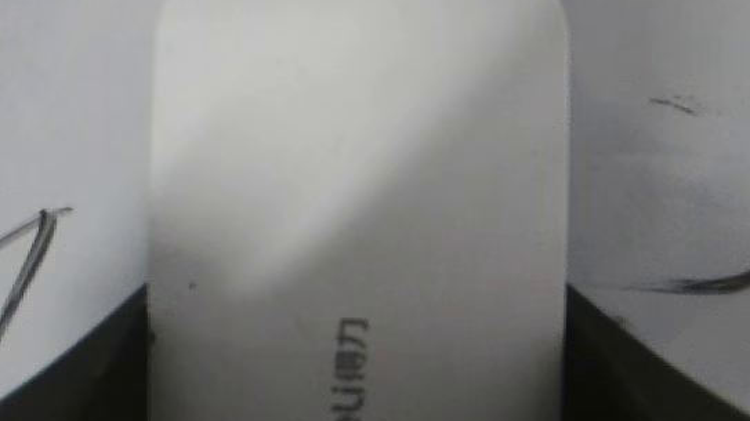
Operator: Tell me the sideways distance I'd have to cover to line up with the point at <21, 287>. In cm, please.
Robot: 7.2 centimetres left
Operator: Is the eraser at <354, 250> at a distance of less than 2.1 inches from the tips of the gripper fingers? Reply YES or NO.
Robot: YES
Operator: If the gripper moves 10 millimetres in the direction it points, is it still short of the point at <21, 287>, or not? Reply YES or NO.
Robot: YES
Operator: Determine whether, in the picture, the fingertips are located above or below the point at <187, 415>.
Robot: above
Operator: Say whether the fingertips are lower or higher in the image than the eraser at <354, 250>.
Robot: lower
